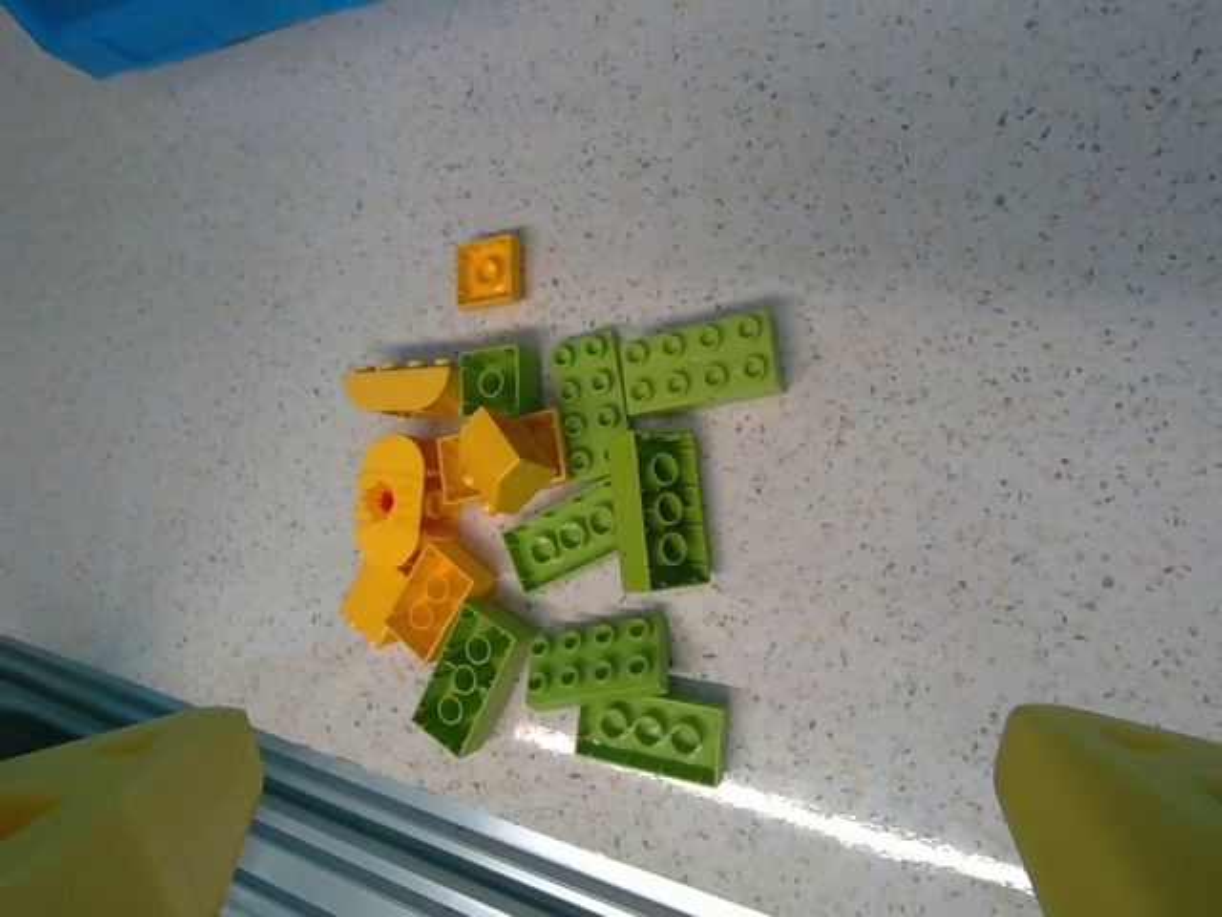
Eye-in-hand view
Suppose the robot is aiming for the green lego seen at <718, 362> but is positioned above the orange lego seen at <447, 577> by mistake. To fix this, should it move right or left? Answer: Right
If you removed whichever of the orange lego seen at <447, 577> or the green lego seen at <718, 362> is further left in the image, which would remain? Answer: The green lego
